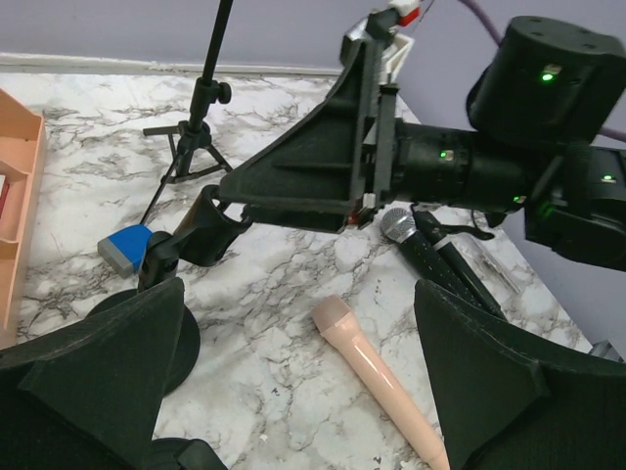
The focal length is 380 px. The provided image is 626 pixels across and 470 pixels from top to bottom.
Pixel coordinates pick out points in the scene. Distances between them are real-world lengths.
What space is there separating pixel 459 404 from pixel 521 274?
715 mm

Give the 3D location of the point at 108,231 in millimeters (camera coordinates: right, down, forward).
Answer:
(-232, -9, 425)

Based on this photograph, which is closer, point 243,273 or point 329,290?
point 243,273

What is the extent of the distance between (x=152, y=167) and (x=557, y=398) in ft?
1.688

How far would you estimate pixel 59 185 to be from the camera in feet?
1.403

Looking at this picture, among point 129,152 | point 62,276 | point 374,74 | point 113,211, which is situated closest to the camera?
point 374,74

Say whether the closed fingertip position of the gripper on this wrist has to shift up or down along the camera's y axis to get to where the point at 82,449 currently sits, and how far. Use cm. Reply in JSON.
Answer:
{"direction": "down", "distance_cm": 2.8}

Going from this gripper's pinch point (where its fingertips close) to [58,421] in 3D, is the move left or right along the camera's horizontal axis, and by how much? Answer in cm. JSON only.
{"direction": "left", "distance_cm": 4.5}

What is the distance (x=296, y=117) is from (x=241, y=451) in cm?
52.6

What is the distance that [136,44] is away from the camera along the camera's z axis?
573mm

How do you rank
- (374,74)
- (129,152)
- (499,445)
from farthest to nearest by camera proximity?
(129,152) → (374,74) → (499,445)

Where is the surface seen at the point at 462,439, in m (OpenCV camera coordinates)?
(0.039, 0.053, 0.102)

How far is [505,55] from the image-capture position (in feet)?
0.681

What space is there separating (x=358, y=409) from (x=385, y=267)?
21.4 cm

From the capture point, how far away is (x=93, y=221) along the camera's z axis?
42.3 centimetres

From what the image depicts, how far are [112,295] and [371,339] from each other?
30.9 cm

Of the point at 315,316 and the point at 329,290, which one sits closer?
the point at 315,316

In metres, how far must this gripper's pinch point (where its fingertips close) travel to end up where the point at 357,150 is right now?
0.097

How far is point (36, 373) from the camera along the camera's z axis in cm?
7.1

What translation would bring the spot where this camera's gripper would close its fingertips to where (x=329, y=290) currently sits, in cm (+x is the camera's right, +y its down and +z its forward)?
(2.4, 4.8, 36.3)

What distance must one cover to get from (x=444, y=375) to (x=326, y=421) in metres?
0.342

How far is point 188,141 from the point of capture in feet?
1.390

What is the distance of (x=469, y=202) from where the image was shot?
0.262 m

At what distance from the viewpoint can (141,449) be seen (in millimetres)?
112

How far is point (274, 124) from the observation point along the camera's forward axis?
2.115 ft

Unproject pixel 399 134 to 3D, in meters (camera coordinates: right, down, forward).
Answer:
(0.054, -0.068, 0.249)

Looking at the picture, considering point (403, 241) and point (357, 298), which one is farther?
point (403, 241)
